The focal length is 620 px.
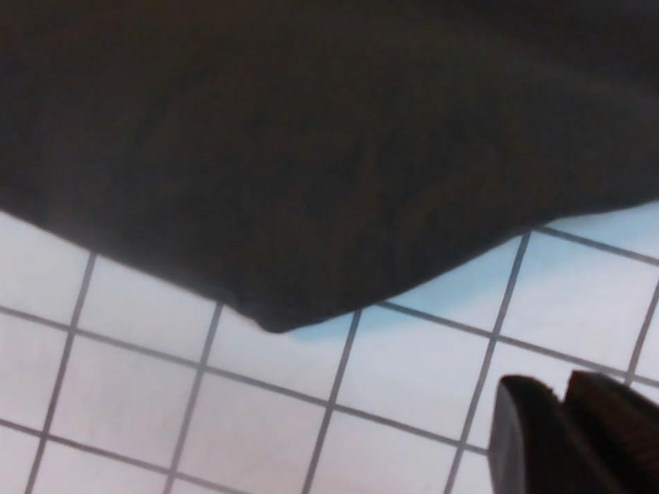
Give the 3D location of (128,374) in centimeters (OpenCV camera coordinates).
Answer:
(-7.4, 4.7, 23.1)

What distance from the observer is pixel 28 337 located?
0.231m

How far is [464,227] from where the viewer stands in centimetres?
22.2

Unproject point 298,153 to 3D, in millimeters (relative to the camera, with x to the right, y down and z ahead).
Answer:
(-11, -33, 223)

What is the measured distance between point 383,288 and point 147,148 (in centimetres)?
9.9

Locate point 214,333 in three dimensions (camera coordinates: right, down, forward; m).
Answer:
(-0.042, 0.032, 0.229)

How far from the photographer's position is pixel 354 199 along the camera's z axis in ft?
0.732

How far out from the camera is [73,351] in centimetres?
23.1

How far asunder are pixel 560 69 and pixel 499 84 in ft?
0.070

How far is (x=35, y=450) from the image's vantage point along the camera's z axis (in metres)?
0.234

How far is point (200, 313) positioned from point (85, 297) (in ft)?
0.142

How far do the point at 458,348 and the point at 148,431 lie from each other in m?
0.119

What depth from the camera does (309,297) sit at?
22.6cm

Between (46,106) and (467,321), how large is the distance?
16.9 centimetres

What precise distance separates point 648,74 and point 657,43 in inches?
0.42

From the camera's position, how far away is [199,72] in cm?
22.1

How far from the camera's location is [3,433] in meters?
0.234

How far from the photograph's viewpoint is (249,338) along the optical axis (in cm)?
22.9
